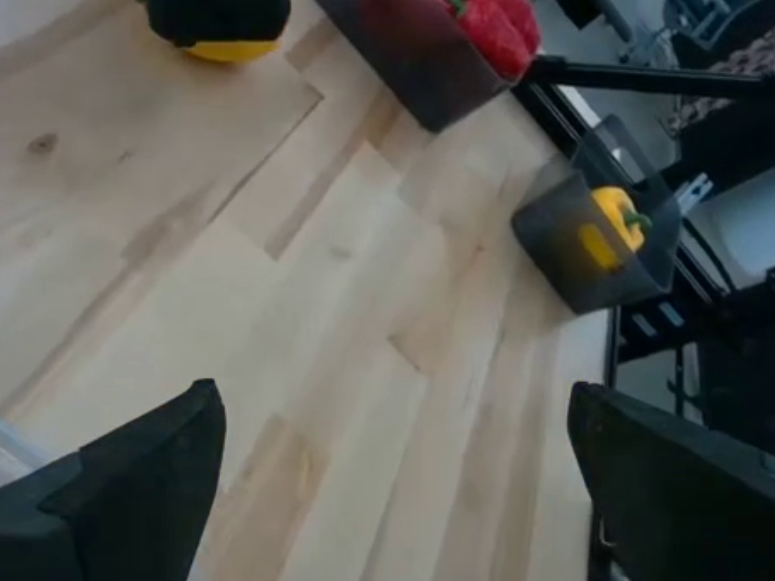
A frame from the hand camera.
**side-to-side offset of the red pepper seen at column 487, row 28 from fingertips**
9.5 cm to the right

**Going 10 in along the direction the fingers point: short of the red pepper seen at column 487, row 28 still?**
yes

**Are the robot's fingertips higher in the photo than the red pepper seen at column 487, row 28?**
no

